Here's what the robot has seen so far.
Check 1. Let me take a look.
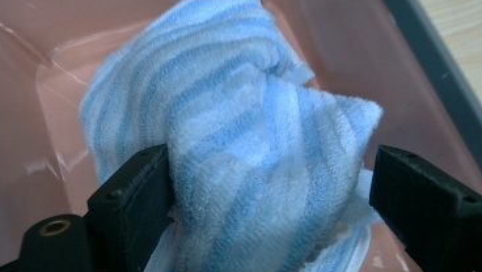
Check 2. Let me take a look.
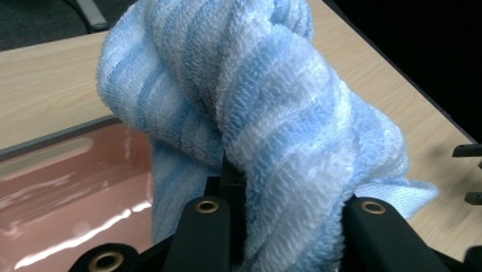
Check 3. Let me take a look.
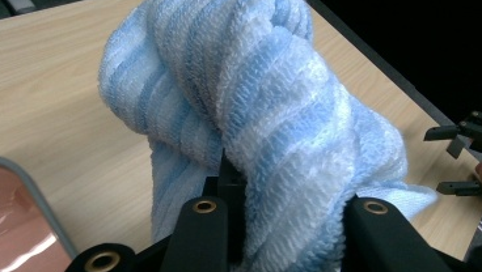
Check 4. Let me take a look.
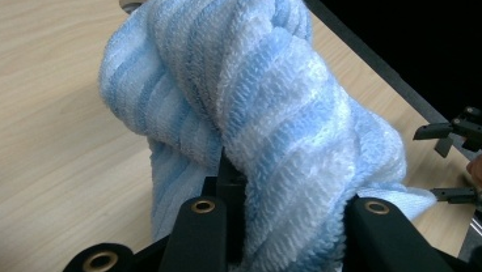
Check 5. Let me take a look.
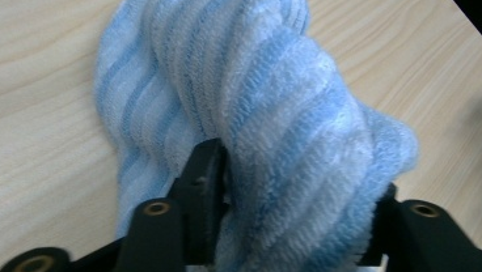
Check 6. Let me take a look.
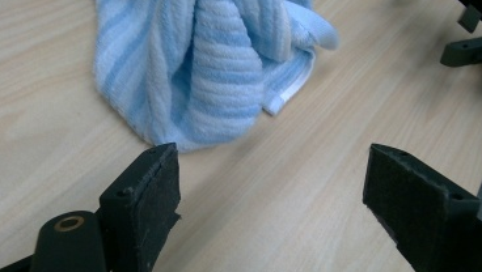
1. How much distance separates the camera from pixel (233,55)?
0.140 m.
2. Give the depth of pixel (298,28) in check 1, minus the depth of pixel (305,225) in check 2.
0.138 m.
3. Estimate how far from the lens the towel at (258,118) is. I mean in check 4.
0.080 m.
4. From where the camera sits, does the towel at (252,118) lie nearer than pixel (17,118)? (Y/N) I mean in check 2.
Y.
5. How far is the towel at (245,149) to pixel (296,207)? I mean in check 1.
0.025 m.
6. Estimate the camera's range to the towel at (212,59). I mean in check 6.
0.139 m.
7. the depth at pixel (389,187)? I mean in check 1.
0.086 m.
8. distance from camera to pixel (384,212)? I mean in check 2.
0.069 m.
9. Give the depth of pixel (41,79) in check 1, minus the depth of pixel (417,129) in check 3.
-0.276 m.
